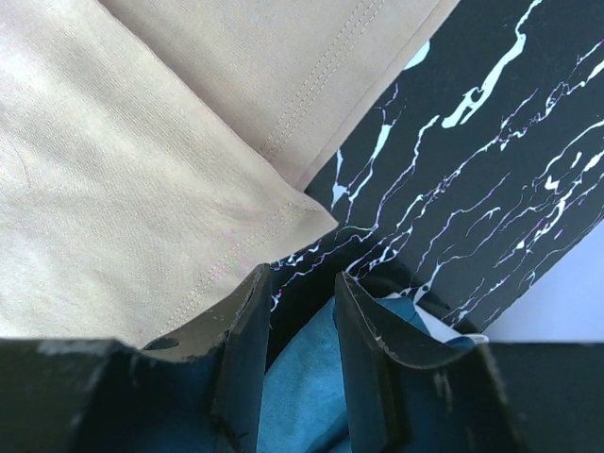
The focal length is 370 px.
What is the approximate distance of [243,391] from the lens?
8.6 cm

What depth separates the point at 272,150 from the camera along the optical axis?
15.1cm

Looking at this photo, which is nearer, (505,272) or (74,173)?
(74,173)

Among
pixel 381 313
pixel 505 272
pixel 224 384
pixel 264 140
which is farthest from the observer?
pixel 505 272

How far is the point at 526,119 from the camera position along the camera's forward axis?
199 mm

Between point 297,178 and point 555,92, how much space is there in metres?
0.150

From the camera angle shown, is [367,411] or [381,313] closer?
[367,411]

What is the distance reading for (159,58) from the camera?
118mm

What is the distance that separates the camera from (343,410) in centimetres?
20.3

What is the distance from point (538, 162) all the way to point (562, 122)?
0.025 m

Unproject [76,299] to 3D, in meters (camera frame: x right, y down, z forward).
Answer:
(-0.098, 0.029, 0.156)

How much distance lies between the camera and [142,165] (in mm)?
134

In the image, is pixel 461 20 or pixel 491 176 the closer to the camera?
pixel 461 20

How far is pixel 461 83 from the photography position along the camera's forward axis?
169mm

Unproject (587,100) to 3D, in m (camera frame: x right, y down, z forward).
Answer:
(0.161, -0.074, 0.209)

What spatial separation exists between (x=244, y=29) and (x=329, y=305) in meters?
0.128

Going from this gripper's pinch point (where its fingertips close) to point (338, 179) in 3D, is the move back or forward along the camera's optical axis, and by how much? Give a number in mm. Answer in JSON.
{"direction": "forward", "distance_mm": 25}

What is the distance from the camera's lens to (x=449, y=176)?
20.1 cm

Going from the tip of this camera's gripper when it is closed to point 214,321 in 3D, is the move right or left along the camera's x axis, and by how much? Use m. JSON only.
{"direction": "left", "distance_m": 0.021}

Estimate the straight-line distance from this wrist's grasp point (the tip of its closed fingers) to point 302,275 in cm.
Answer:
5.2

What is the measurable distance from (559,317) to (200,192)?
13.62 inches

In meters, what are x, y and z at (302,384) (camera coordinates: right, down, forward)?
(-0.002, 0.080, 0.190)

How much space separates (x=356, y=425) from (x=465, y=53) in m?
0.155

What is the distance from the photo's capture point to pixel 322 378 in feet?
0.612

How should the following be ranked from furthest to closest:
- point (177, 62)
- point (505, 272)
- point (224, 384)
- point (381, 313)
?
point (505, 272) > point (177, 62) > point (381, 313) > point (224, 384)

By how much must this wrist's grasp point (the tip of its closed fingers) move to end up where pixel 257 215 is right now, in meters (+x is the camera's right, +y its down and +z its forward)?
(-0.020, -0.026, 0.016)

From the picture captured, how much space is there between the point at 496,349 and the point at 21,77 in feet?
0.450
